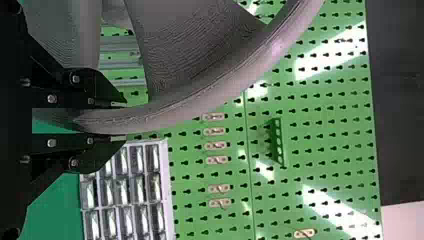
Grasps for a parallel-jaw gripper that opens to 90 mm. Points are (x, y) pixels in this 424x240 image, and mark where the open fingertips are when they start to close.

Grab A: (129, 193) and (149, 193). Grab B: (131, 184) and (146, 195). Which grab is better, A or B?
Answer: A

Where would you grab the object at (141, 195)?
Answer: [[129, 190], [148, 188]]

